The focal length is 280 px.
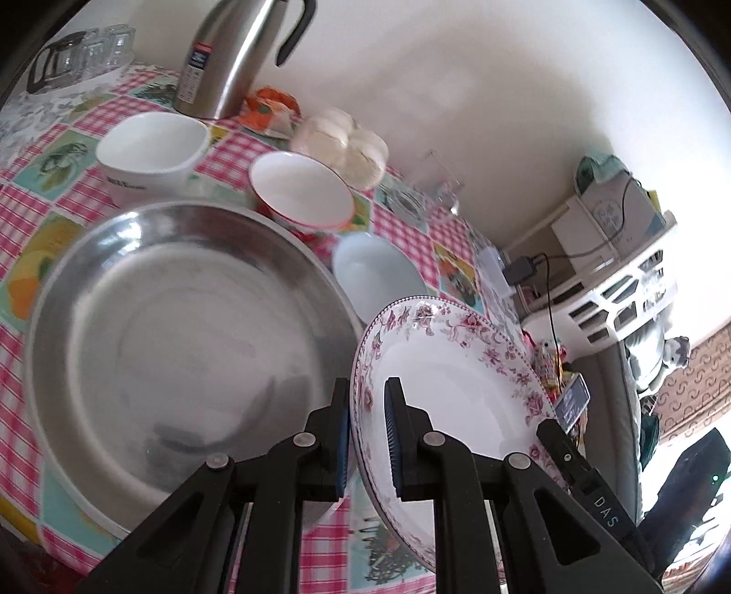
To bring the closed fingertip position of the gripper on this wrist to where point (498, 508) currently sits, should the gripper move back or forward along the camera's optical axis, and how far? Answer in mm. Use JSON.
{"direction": "back", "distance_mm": 71}

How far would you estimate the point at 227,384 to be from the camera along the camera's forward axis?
0.16m

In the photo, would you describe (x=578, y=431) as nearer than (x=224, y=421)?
No

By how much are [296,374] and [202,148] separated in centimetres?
21.7

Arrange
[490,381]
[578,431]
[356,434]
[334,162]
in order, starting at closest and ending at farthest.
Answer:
1. [356,434]
2. [490,381]
3. [334,162]
4. [578,431]

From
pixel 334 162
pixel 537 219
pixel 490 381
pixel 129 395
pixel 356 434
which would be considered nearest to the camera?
pixel 356 434

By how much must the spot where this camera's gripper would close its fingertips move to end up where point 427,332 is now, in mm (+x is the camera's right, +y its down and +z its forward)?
(43, -23, 55)

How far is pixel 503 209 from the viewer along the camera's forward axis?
639 millimetres

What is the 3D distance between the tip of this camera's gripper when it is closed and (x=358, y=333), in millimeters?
80

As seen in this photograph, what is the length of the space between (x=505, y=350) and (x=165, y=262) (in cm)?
26.4

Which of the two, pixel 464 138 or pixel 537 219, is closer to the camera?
pixel 464 138

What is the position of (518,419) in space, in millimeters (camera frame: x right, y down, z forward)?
(118, 81, 181)

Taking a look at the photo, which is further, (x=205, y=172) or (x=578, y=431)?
(x=578, y=431)

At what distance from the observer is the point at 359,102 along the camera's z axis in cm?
44.8

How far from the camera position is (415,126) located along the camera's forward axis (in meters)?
0.49

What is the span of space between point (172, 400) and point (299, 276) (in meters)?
0.13

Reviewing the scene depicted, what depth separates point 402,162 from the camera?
22.19 inches

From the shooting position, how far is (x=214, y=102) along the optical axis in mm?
279

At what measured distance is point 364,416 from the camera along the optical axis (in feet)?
0.37

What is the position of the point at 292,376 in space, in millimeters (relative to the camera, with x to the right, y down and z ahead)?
(-51, 44, 192)

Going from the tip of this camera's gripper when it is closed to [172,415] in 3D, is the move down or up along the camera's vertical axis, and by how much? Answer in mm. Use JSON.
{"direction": "down", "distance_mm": 25}

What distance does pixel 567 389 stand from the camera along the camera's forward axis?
40.4 cm

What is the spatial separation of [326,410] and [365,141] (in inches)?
15.42

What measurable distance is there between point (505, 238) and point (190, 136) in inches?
30.70

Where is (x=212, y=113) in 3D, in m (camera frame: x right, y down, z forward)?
(-0.228, -0.302, 0.294)

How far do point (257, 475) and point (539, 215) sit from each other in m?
0.84

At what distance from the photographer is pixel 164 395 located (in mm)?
134
